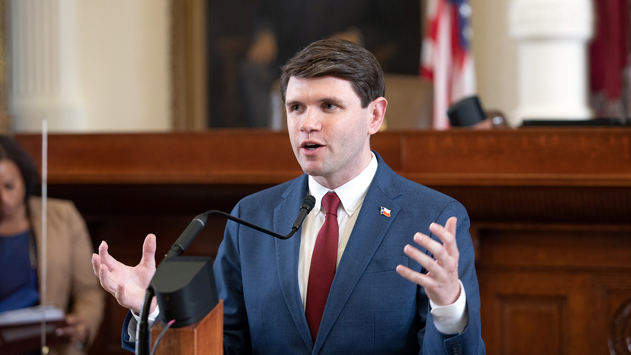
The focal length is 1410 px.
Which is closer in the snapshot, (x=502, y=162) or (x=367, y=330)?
(x=367, y=330)

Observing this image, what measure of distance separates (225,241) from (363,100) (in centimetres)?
59

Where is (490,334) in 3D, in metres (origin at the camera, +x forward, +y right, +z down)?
(5.41, 0.67, 0.60)

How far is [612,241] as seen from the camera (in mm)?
5302

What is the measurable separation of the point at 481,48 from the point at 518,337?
672 centimetres

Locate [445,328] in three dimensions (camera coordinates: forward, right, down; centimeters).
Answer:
(278, 26, 30)

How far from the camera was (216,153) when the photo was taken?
5.66m

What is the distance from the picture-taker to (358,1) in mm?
12406

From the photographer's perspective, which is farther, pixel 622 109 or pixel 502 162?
pixel 622 109

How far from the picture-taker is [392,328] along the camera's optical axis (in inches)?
124

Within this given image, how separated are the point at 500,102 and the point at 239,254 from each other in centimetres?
831

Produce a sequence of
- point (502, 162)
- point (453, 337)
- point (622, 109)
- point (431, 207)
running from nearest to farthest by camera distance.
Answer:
point (453, 337)
point (431, 207)
point (502, 162)
point (622, 109)

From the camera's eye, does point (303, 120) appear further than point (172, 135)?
No

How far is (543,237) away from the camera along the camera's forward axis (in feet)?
17.7

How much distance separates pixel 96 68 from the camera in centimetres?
1272

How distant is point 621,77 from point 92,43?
4.79m

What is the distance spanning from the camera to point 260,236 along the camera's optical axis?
3478mm

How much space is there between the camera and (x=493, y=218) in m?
5.43

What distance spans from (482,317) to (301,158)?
241 cm

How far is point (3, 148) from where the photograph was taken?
526 centimetres

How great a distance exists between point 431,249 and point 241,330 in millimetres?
1147

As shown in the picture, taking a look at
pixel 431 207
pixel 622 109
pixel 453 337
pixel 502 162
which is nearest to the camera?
pixel 453 337

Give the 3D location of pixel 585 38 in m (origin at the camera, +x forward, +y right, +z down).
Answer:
(9.77, 1.87, -0.96)
